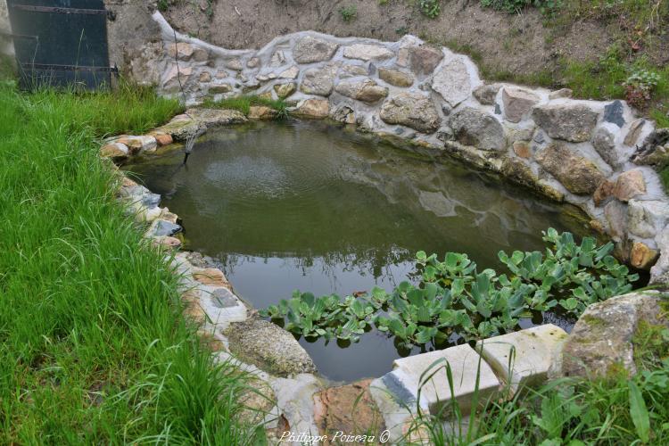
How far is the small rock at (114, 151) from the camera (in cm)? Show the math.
Edges: (100, 151), (128, 148)
Actual span ≈ 24.3 cm
Apparent span = √((128 − 100)² + (151 − 148)²) = 28 px
Focal length ≈ 520 px
Depth = focal length × actual span ÷ apparent span = 520 × 24.3 ÷ 28 = 451.3 cm
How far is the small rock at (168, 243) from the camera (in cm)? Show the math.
Edges: (152, 243), (181, 242)
Actual span ≈ 16.7 cm
Apparent span = √((181 − 152)² + (243 − 242)²) = 29 px
Depth = focal length × actual span ÷ apparent span = 520 × 16.7 ÷ 29 = 299.4 cm
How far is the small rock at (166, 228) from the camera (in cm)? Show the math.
Edges: (155, 228), (182, 228)
Actual span ≈ 17.0 cm
Apparent span = 182 − 155 = 27 px
Depth = focal length × actual span ÷ apparent span = 520 × 17.0 ÷ 27 = 327.4 cm
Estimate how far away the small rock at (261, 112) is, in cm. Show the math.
Edges: (248, 112), (275, 112)
Actual span ≈ 31.3 cm
Apparent span = 275 − 248 = 27 px
Depth = focal length × actual span ÷ apparent span = 520 × 31.3 ÷ 27 = 602.8 cm
